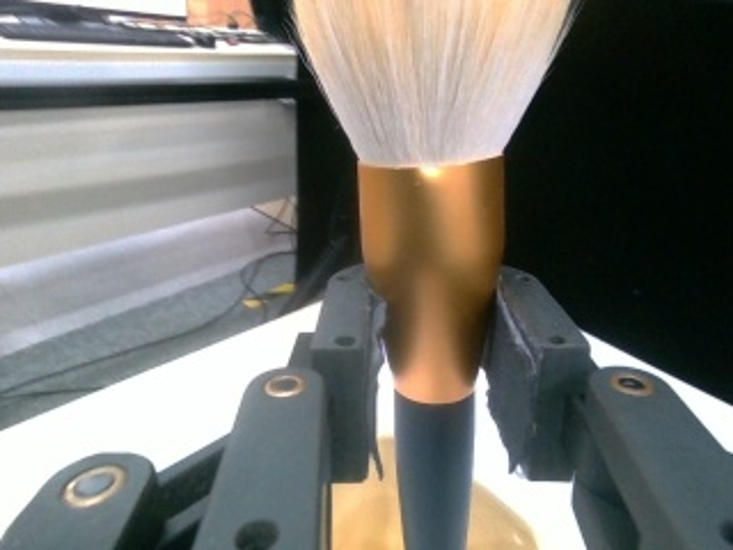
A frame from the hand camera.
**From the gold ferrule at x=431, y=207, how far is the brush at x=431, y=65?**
22 mm.

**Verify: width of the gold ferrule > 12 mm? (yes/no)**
Yes.

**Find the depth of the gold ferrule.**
81 mm.

